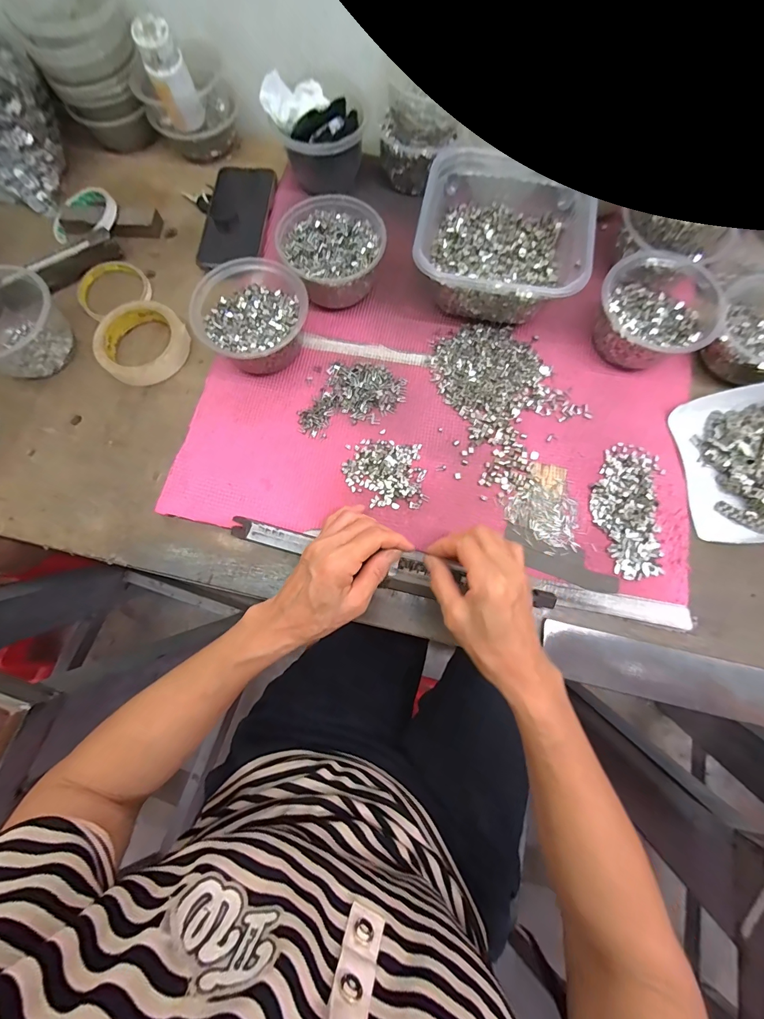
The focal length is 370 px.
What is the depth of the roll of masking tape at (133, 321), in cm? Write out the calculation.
Endpoints: (92, 343), (191, 343)
True span ≈ 11.3 cm
Apparent span = 191 - 92 = 99 px
Distance from the camera = focal length · true span / apparent span = 370 · 11.3 / 99 = 42.2 cm
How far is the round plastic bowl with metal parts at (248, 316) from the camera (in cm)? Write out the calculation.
Endpoints: (188, 316), (307, 316)
True span ≈ 12.7 cm
Apparent span = 307 - 188 = 119 px
Distance from the camera = focal length · true span / apparent span = 370 · 12.7 / 119 = 39.5 cm
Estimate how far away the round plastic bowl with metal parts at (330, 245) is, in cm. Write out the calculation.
Endpoints: (331, 194), (331, 310)
True span ≈ 13.2 cm
Apparent span = 310 - 194 = 116 px
Distance from the camera = focal length · true span / apparent span = 370 · 13.2 / 116 = 42.1 cm
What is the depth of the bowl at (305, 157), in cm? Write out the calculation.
Endpoints: (321, 73), (320, 194)
True span ≈ 14.7 cm
Apparent span = √((321 - 320)² + (194 - 73)²) = 121 px
Distance from the camera = focal length · true span / apparent span = 370 · 14.7 / 121 = 45.0 cm
